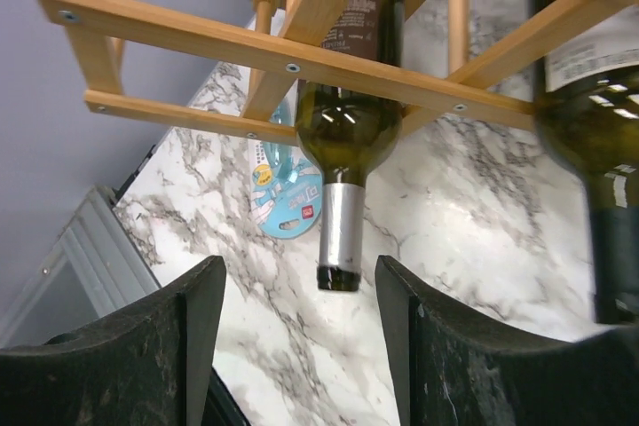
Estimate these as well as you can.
In this image, should the gripper shift left or right to narrow the gap between itself and the bottle located at 348,122?
Right.
is the rack located at 286,58 close enough for the fingertips if they can only reach 0.07 m? (yes/no)
No.
Starting at the bottle located at 348,122 in the picture, would you move down or up to reach the rack located at 286,58?
Up.
